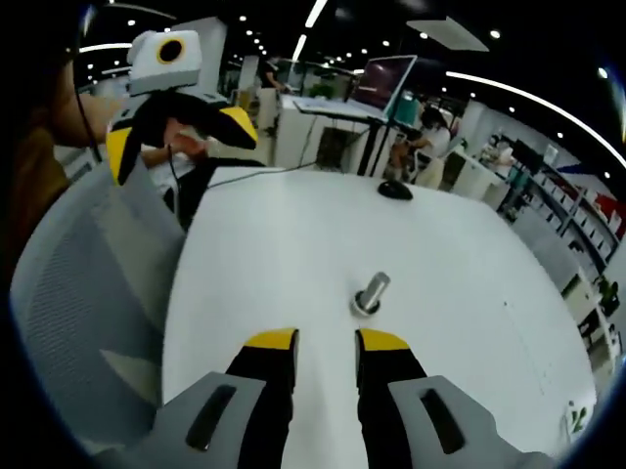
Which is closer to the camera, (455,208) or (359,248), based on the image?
(359,248)

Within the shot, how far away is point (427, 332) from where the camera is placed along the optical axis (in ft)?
0.776

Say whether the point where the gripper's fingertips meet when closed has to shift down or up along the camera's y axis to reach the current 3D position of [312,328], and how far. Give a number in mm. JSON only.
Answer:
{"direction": "down", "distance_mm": 40}

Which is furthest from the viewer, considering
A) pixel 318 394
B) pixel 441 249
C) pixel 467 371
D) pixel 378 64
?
pixel 378 64

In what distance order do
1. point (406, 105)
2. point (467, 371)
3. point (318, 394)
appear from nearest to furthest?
point (318, 394)
point (467, 371)
point (406, 105)

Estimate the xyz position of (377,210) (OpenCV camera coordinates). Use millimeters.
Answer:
(128, -64, 450)

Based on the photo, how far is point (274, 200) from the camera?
39.7 centimetres

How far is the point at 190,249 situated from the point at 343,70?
498.6 centimetres

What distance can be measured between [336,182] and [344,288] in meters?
0.320

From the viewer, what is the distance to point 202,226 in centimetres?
30.6

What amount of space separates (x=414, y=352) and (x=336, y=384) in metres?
0.107

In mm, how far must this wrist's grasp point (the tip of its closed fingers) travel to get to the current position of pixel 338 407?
110

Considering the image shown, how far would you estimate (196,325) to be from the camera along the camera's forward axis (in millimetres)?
188

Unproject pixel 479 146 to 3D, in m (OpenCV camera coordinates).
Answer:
(3.191, -1.858, 2.925)

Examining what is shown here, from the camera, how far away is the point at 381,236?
1.242 ft

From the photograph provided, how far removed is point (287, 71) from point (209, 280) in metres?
4.811

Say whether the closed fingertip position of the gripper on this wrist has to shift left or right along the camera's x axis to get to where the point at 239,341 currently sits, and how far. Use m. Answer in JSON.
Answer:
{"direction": "left", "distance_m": 0.090}

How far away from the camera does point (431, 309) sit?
0.269 metres

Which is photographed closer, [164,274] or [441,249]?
[164,274]

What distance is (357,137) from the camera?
198.6 cm

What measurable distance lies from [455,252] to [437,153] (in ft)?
6.083

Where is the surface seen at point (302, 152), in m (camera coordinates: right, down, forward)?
(-0.180, -0.902, 2.043)

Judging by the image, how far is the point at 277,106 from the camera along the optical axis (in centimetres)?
297.8

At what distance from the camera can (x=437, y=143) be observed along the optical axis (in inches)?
65.47

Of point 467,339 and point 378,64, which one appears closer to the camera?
point 467,339

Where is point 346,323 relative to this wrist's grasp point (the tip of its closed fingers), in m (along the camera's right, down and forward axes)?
(0.028, 0.040, 0.107)

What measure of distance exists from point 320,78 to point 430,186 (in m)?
3.576
